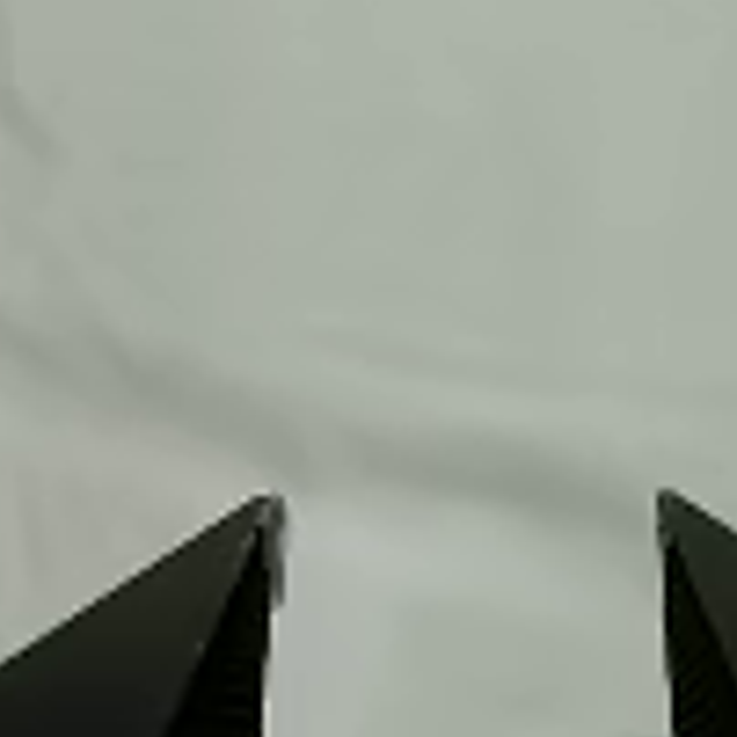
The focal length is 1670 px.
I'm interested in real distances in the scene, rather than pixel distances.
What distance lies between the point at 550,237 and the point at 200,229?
0.09m

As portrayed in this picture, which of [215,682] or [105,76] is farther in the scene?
[105,76]

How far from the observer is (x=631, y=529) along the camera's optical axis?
37.3cm

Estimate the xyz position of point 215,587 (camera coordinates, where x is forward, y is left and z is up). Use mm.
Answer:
(141, 13, -18)

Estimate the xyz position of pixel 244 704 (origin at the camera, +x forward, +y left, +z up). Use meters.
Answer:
(0.146, 0.011, -0.029)

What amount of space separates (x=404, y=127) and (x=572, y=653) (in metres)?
0.12

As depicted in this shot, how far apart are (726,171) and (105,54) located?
161 millimetres

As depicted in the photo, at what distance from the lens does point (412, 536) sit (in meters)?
0.40

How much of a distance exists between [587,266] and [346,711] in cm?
12.5

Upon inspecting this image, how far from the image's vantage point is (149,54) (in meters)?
0.41

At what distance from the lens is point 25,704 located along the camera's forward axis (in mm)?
119

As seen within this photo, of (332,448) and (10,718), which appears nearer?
(10,718)

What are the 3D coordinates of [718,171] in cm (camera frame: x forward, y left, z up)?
(34.9, -7.3, 4.1)

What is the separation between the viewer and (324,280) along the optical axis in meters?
0.40

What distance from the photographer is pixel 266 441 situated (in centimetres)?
41.3

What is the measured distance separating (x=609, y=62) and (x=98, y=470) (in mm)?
171

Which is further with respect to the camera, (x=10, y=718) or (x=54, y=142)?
(x=54, y=142)

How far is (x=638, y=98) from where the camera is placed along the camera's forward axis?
1.163ft

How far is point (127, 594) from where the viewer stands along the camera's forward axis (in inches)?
5.53

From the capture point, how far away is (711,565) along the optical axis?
15.3 cm

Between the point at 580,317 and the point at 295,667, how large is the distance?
11.6cm
